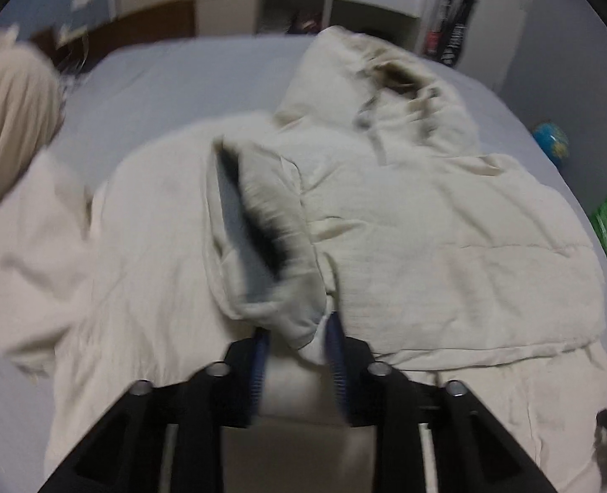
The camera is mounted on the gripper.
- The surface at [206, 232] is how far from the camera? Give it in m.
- 0.151 meters
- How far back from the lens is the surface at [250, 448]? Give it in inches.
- 3.6 inches
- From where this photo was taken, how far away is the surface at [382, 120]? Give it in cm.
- 22.3 centimeters
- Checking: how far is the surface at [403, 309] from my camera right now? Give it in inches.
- 5.6 inches
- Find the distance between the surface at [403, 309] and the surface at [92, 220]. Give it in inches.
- 9.0 inches
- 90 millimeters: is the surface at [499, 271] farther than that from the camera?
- Yes
